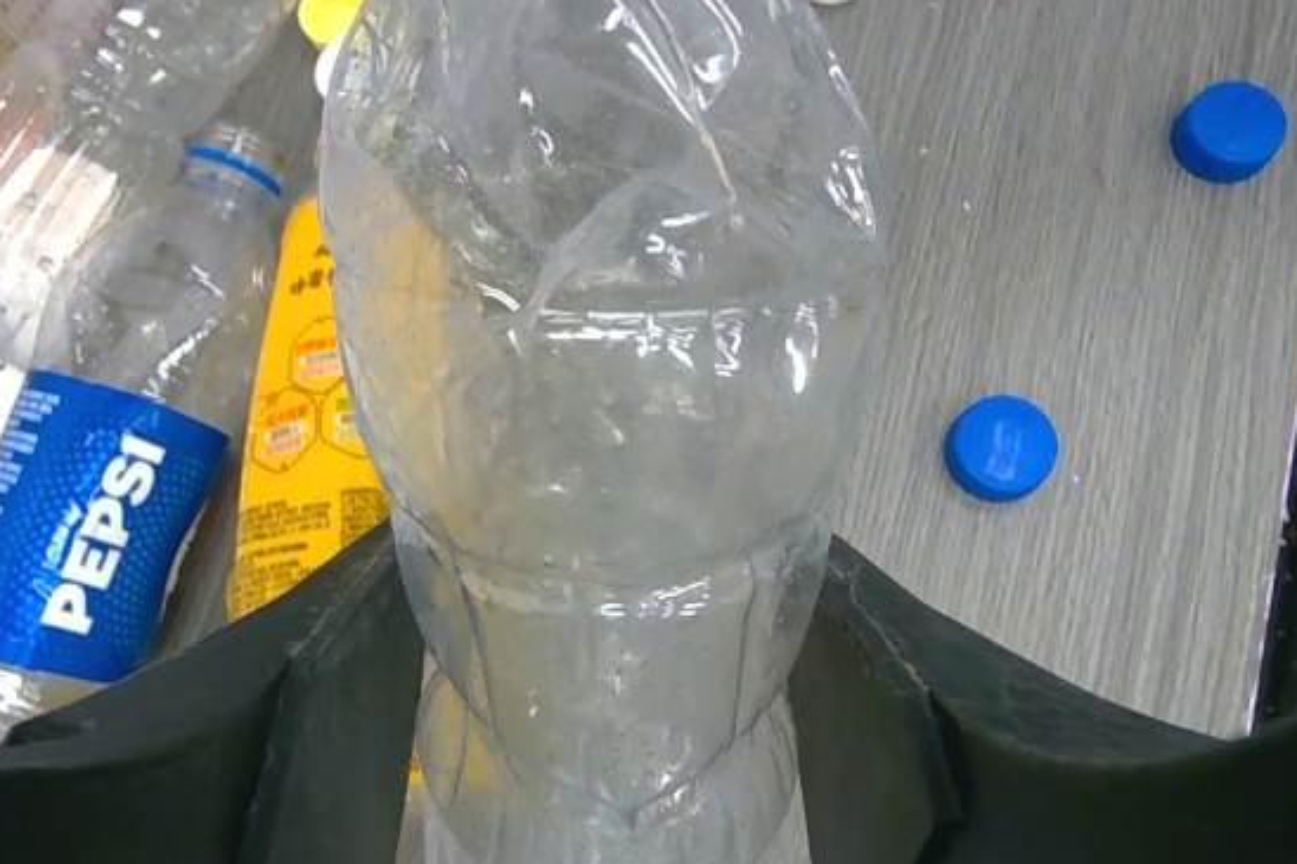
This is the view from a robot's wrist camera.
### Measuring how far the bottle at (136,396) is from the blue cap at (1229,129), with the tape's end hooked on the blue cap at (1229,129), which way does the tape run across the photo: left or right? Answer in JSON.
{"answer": "left"}

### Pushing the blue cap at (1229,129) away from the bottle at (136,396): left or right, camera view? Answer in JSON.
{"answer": "right"}

